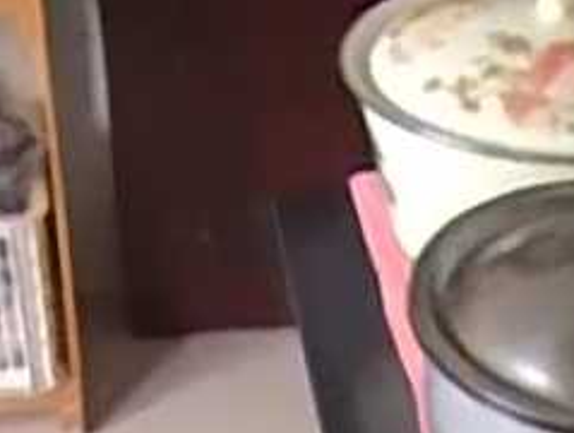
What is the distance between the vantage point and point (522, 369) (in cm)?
70.8

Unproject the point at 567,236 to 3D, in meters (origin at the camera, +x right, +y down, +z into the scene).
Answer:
(0.150, 0.011, 0.784)

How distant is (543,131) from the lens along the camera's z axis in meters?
0.848

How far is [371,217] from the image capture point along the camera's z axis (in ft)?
3.134

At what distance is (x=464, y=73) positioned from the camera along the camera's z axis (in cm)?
88.6

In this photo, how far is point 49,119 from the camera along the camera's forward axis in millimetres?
1959

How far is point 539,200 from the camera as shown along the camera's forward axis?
0.827 metres

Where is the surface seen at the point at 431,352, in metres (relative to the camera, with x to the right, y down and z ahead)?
(0.072, 0.068, 0.735)

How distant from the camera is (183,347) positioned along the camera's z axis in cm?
217.6

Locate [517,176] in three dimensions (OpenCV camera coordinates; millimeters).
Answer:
(130, -22, 828)

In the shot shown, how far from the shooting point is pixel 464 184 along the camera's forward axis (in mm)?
876

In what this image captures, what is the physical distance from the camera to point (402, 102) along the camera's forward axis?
91.6 centimetres
